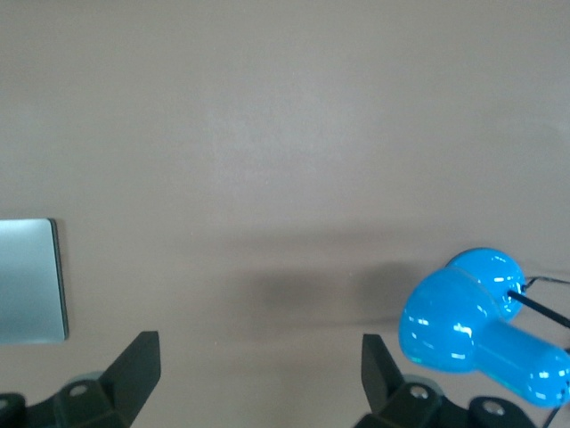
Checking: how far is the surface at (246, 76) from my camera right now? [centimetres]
53.8 centimetres.
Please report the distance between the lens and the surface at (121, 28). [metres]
0.532 metres.
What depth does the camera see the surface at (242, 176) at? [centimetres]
55.5 centimetres.
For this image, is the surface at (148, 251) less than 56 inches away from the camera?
Yes.
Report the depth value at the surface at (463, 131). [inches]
21.3 inches.
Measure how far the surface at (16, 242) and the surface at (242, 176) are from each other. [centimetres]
39.1 centimetres.
